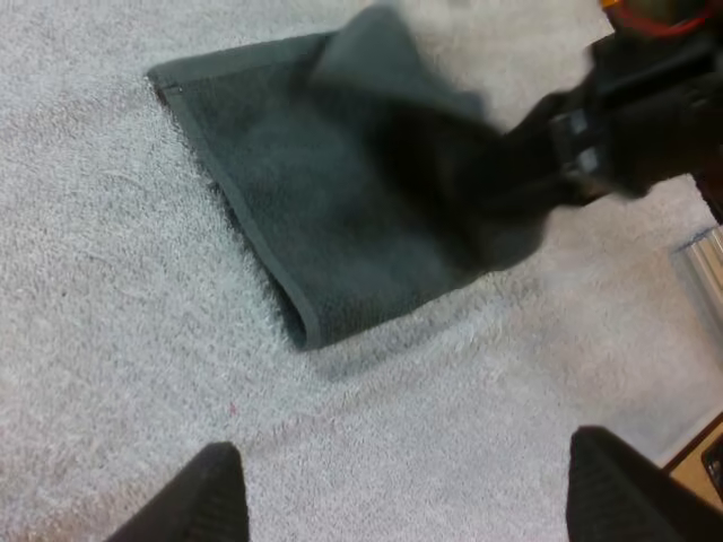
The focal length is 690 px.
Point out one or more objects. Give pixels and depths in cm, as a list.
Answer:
- towel (318, 215): 36.8 cm

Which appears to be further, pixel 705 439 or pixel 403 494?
pixel 705 439

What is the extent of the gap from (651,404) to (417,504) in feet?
0.699

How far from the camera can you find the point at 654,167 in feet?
0.921

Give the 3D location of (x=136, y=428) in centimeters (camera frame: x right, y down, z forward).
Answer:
(-10.1, 6.0, 28.7)

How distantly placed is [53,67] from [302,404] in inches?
7.57

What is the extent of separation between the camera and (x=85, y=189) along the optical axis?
305 mm

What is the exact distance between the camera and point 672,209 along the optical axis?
1.860 ft

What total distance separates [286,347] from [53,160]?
13.3cm

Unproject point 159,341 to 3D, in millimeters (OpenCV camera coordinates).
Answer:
(-96, 25, 303)

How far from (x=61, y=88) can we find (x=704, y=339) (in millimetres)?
474

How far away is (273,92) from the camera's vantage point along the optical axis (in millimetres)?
376

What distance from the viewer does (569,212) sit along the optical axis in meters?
0.490

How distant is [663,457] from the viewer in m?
0.471

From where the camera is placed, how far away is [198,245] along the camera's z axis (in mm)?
326

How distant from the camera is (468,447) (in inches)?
14.95

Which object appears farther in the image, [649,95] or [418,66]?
[418,66]
